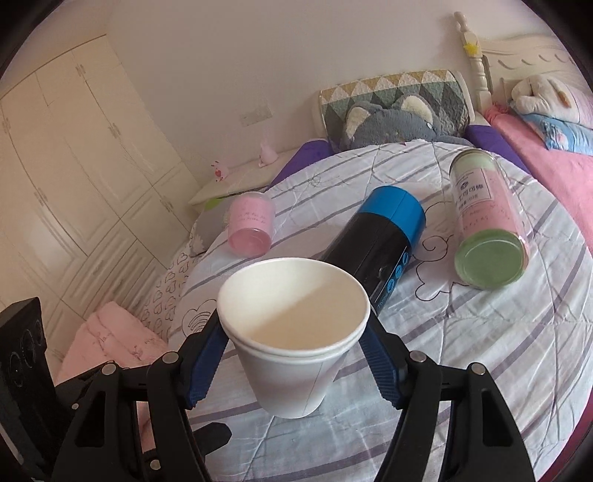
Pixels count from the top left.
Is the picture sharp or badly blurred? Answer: Mostly sharp
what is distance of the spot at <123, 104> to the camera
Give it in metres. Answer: Roughly 1.204 meters.
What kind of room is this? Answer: A bedroom
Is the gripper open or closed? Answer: Partly open, around a cup
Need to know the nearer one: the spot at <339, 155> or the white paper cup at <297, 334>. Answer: The white paper cup at <297, 334> is closer to the camera.
